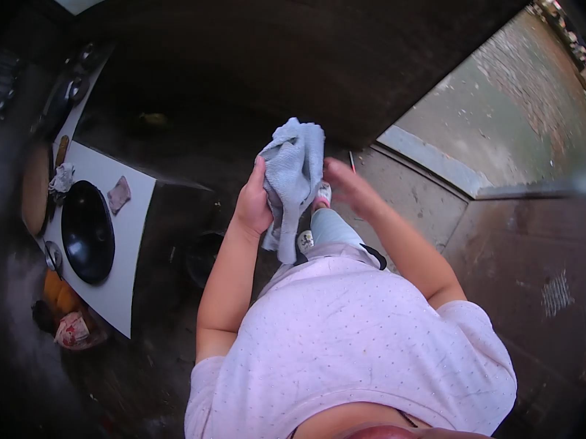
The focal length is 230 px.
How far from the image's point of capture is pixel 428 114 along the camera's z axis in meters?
1.282

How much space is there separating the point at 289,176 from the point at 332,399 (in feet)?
0.932

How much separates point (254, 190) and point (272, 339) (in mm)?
200

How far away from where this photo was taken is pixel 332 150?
1254 mm

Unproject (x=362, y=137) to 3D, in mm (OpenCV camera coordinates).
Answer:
(375, -439, 1112)

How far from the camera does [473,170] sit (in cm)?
128.4

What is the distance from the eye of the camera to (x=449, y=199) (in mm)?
1269

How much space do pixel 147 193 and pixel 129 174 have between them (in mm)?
127

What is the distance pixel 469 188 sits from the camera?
125.3 centimetres

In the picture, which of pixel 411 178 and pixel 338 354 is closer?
pixel 338 354

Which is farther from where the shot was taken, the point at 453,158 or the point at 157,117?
the point at 453,158

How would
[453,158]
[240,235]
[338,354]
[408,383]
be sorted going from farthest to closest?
[453,158], [240,235], [338,354], [408,383]

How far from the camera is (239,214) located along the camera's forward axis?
32.6 centimetres

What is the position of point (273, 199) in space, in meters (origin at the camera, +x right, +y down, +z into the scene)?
(-0.030, -0.030, 0.343)

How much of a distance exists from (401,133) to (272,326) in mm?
1460

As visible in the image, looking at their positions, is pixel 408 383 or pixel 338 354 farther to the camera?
pixel 338 354

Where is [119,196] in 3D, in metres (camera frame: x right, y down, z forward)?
(-0.615, -0.078, 0.618)

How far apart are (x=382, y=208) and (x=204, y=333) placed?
0.365 meters

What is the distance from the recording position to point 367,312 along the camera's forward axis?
0.218 meters

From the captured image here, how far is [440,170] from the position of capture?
1.264m

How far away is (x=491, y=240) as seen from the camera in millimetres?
848

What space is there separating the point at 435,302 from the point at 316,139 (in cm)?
34.4

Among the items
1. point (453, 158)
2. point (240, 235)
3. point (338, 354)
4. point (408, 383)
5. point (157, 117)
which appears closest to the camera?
point (408, 383)
